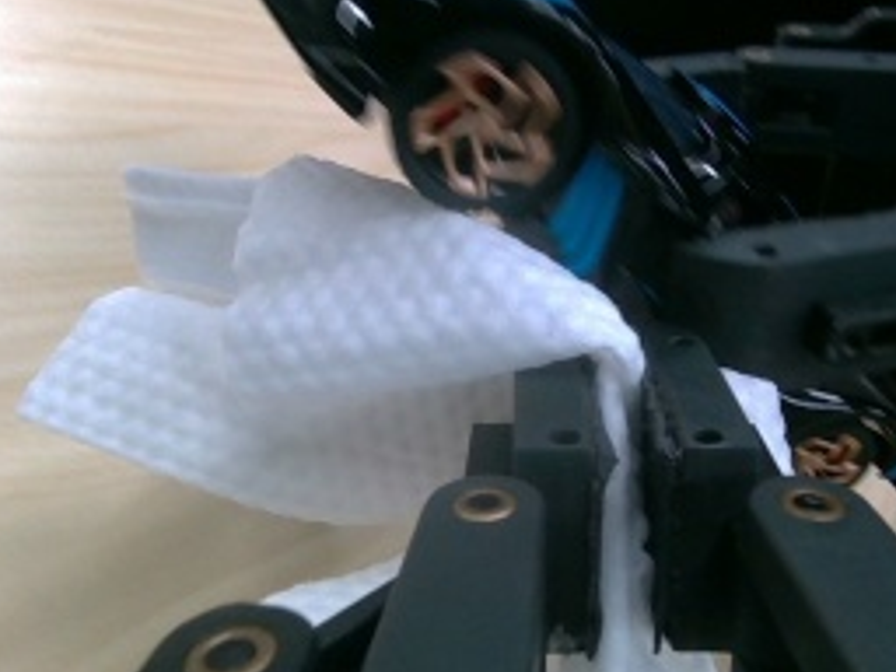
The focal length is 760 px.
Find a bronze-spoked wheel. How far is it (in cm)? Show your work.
Location: (488, 113)
Opposite edges: (423, 59), (559, 195)
Size in pixels = √((559 − 423)² + (195 − 59)²) = 192 px
True size ≈ 2.3 cm
Distance from the camera = focal length × true size ÷ size in pixels = 760 × 2.3 ÷ 192 = 9.1 cm
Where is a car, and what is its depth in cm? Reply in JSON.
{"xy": [425, 22], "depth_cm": 8.3}
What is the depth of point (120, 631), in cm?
14.2
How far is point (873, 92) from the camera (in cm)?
15.7
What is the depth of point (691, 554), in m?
0.072
